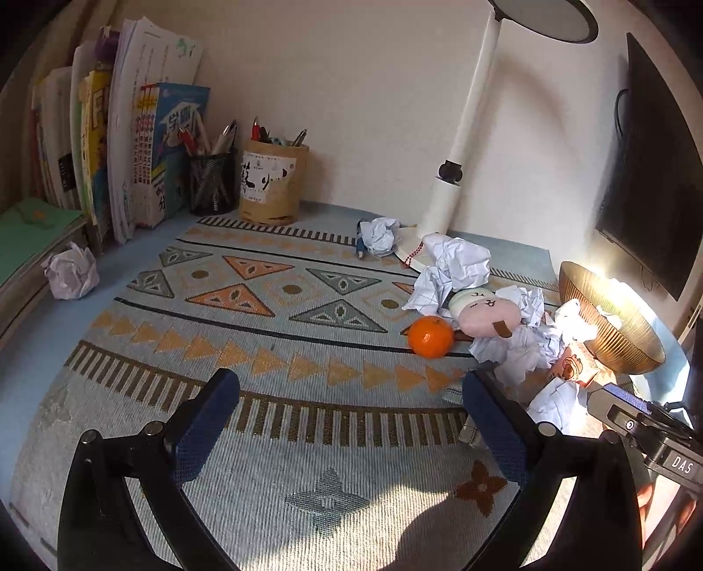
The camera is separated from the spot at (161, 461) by 47 mm.
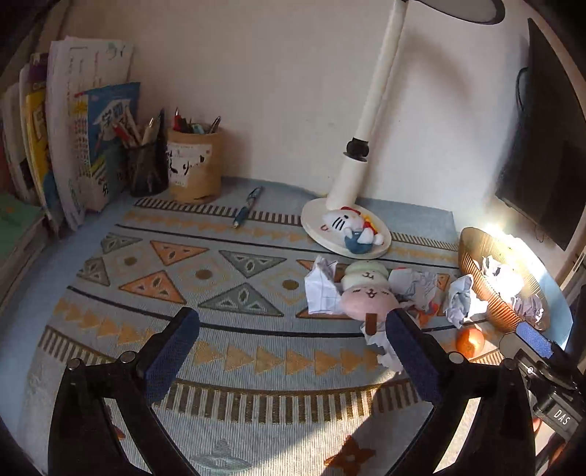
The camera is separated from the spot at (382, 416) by 147 mm.
